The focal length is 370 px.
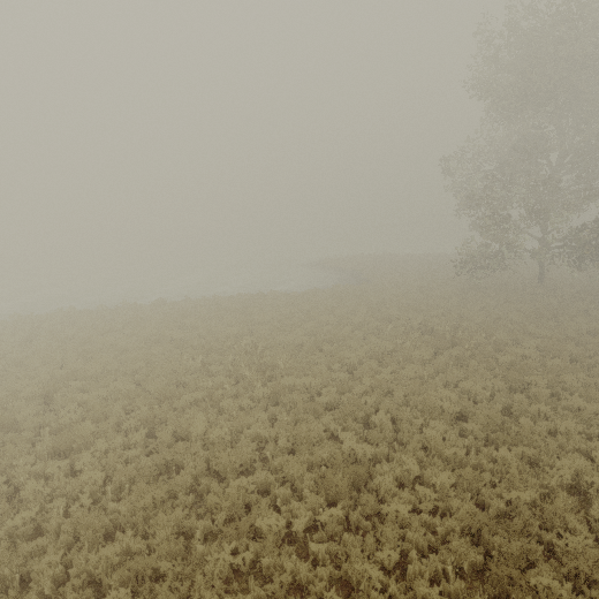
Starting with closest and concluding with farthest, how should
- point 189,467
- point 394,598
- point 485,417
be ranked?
1. point 394,598
2. point 189,467
3. point 485,417

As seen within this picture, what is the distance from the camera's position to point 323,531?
7.16m

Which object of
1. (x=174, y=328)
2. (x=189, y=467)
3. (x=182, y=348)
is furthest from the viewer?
(x=174, y=328)

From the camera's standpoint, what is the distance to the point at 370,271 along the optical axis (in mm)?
34905

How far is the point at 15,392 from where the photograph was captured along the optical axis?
13474 mm

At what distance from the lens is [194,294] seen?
29.7 metres

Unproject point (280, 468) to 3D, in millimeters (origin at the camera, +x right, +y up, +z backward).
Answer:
(-430, -3940, -8547)

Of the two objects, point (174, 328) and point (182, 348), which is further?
point (174, 328)

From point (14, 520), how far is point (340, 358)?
10.5 meters

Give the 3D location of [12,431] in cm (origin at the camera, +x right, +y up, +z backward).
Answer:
(-849, -393, -1119)

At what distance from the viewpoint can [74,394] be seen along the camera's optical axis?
41.3 feet

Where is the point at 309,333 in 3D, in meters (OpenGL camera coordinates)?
(0.51, -1.72, -18.29)

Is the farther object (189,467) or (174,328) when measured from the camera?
(174,328)

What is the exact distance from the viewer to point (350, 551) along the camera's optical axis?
6.88 m

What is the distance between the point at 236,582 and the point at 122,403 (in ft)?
24.5

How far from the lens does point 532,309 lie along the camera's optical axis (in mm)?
20668

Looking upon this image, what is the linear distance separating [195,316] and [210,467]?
46.8 feet

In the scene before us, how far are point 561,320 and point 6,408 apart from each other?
24.5 meters

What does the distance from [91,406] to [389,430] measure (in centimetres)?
911

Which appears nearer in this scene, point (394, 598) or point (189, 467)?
point (394, 598)

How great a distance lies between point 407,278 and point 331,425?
2211 centimetres

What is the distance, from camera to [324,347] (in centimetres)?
1580

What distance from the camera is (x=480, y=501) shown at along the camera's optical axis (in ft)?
25.6
